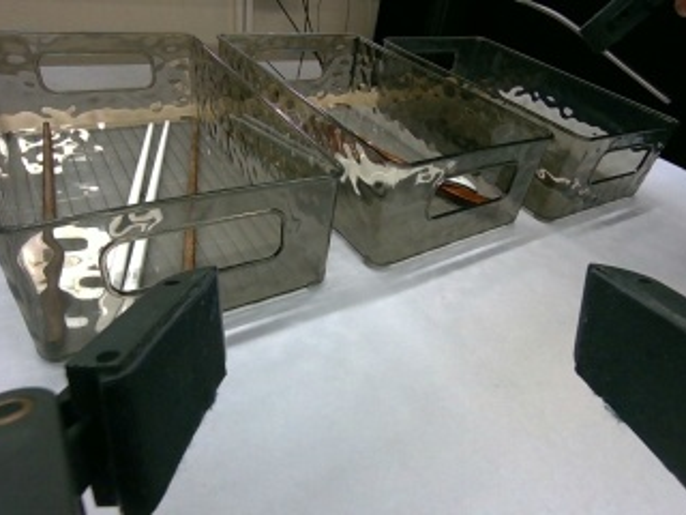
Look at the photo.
Q1. I'd like to know which is nearer the camera: pixel [63, 243] or pixel [513, 54].
A1. Pixel [63, 243].

Q2. Which one is closer to the lens, pixel [346, 458] or pixel [354, 247], in this image?
A2. Pixel [346, 458].

Q3. Which one is closer up, pixel [320, 159] or pixel [642, 125]?
A3. Pixel [320, 159].

